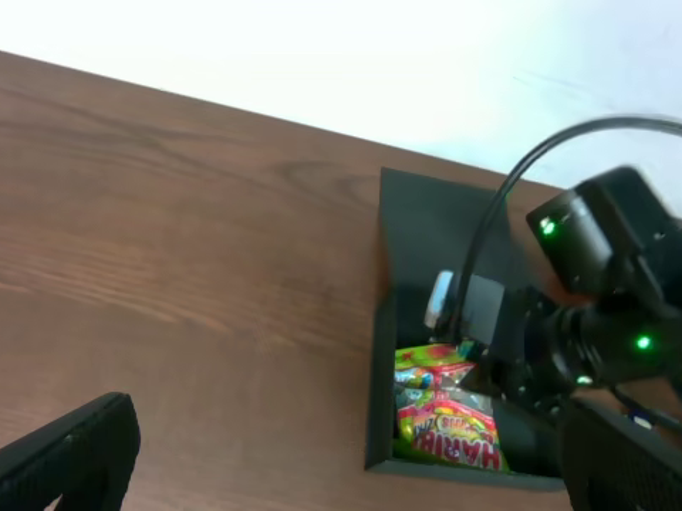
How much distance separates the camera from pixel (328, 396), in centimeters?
About 50.4cm
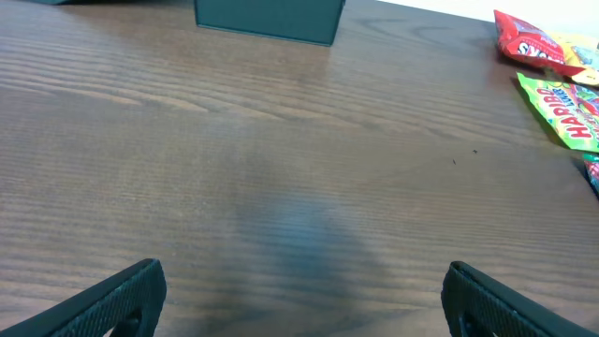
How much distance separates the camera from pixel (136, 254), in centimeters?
About 20.4cm
